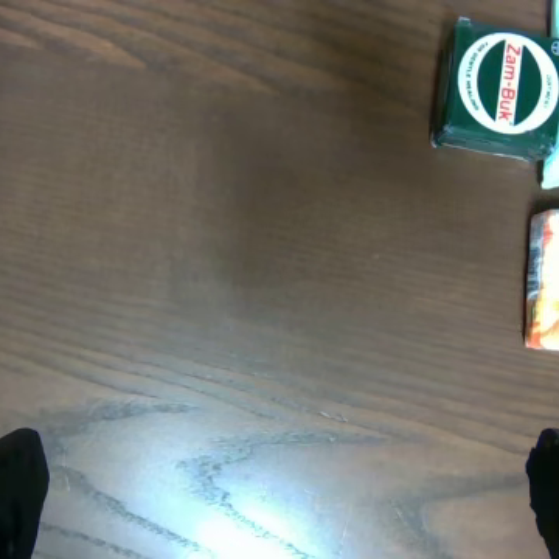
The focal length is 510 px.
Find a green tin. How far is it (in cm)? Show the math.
Location: (499, 95)
Edge pixels: (491, 153), (509, 32)
Apparent size = sqrt((509 - 491)**2 + (153 - 32)**2) = 122 px
True size ~ 6.4 cm
Distance from the camera = focal length * true size / apparent size = 510 * 6.4 / 122 = 26.8 cm
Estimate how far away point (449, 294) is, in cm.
28.3
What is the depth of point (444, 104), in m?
0.269
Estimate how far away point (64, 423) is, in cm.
27.4
